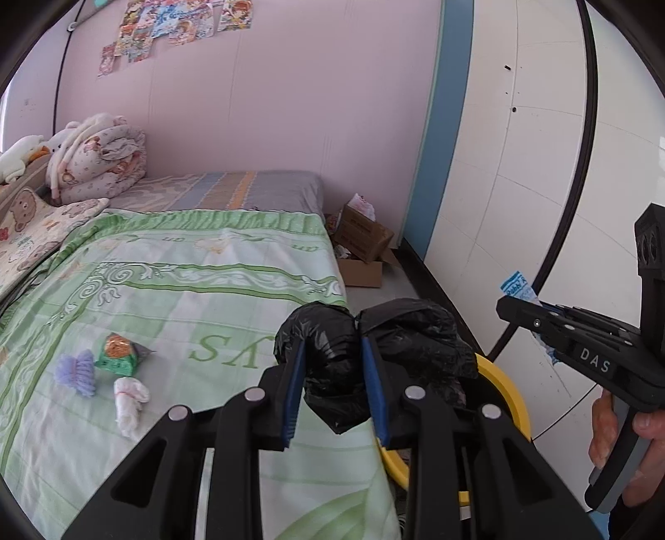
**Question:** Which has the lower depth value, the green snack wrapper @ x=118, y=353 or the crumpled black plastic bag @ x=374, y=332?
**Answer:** crumpled black plastic bag

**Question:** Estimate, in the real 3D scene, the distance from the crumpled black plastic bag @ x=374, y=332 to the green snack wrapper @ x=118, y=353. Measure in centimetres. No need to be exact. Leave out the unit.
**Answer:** 33

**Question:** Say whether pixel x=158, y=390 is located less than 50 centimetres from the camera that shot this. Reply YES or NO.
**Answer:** YES.

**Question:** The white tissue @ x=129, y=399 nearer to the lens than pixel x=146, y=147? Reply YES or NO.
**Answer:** YES.

